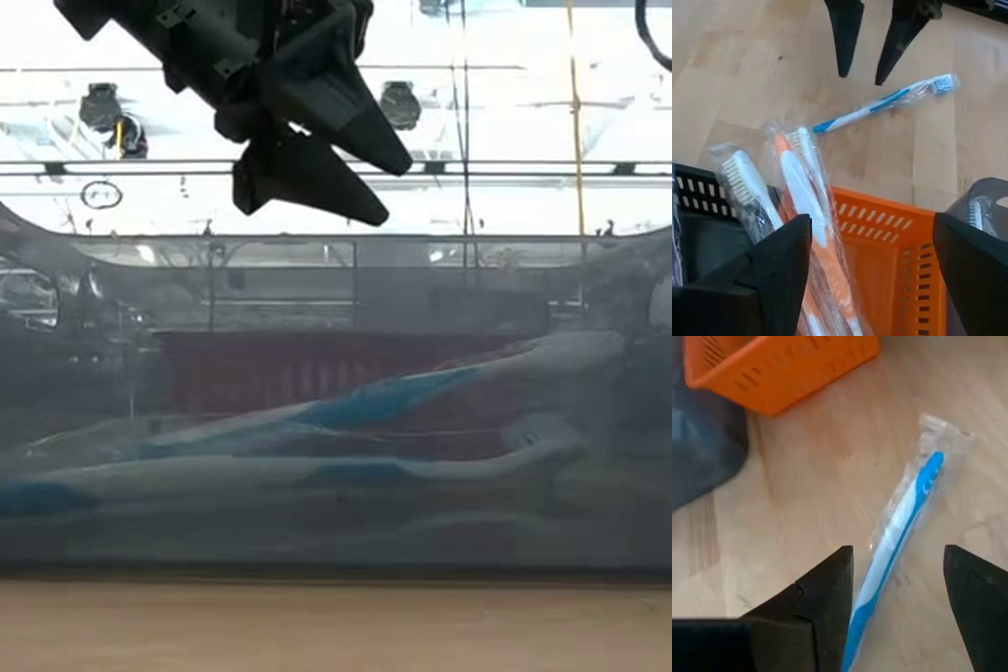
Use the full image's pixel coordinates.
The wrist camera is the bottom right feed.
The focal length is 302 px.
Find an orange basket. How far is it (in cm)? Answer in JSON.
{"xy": [778, 363], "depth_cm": 16.4}
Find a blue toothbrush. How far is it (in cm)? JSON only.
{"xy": [897, 538], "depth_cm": 14.2}
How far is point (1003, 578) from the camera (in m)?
0.076
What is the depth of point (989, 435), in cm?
14.7
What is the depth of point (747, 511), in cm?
19.4
